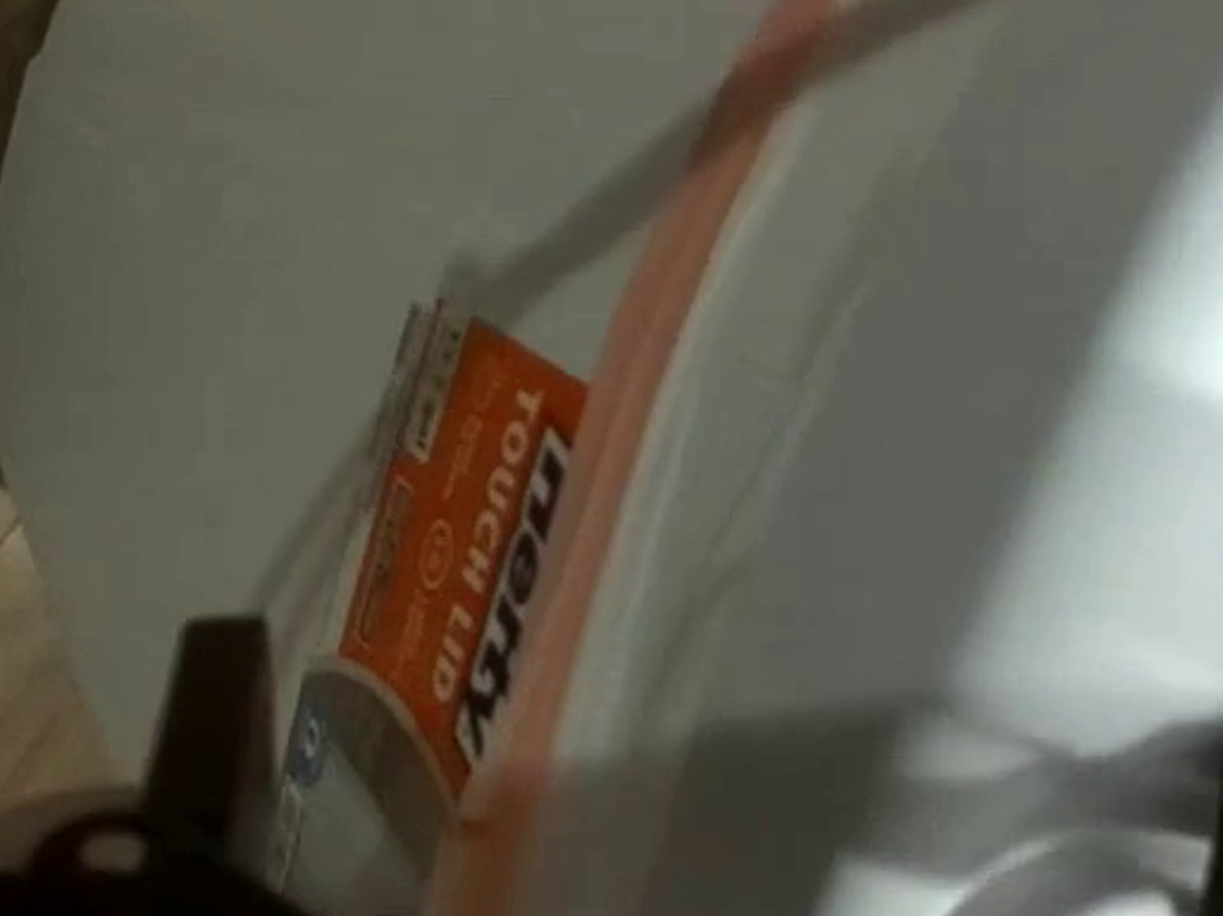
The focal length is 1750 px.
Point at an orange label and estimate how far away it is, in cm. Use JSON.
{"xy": [494, 404], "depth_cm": 24.1}
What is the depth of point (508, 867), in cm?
20.9
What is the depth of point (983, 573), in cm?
13.9
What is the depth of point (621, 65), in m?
0.239
